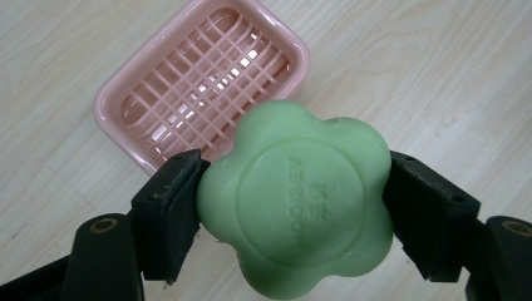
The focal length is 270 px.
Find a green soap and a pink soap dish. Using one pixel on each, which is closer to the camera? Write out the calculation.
Green soap: pixel (290, 205), depth ≈ 7.8 cm
Pink soap dish: pixel (222, 60), depth ≈ 18.4 cm
Depths: 7.8 < 18.4
Closer to the camera: green soap
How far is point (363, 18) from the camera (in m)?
0.20
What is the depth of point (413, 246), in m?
0.08
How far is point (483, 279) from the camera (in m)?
0.06
